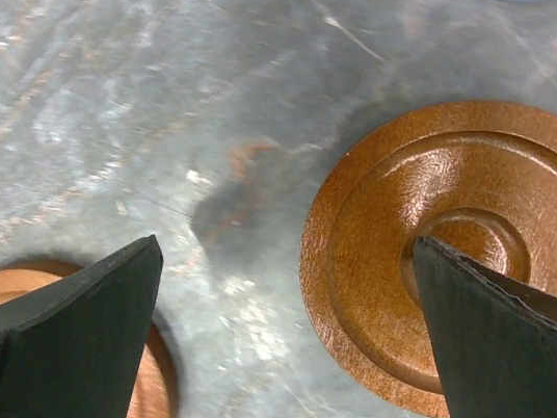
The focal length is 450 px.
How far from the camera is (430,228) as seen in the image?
148 mm

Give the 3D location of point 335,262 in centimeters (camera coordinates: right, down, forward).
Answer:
(2.0, 1.8, 15.5)

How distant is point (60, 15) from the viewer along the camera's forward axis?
0.162 m

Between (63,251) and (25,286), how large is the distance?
0.019 metres

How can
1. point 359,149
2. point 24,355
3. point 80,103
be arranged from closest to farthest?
point 24,355
point 359,149
point 80,103

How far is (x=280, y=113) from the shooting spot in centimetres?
15.5

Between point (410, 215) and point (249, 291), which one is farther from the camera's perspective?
point (249, 291)

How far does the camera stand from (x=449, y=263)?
0.116 m

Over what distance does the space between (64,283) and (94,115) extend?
0.086m

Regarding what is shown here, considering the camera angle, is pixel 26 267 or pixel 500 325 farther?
pixel 26 267

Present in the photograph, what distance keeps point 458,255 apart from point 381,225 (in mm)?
33

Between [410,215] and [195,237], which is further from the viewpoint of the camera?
[195,237]

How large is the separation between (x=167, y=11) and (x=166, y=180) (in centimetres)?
6.0

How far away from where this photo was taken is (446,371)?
12.0cm

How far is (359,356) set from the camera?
160 mm

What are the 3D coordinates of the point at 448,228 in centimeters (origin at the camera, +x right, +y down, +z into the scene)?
(5.6, 0.6, 14.8)

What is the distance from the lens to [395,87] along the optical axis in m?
0.146

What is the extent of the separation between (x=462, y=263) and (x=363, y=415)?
0.093 m

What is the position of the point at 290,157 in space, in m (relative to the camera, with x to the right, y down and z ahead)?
(0.004, -0.018, 0.158)

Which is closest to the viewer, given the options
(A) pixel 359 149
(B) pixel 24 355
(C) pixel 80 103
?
(B) pixel 24 355

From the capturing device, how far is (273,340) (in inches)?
6.93

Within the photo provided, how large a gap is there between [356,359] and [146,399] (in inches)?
3.36

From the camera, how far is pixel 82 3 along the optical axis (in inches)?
6.28
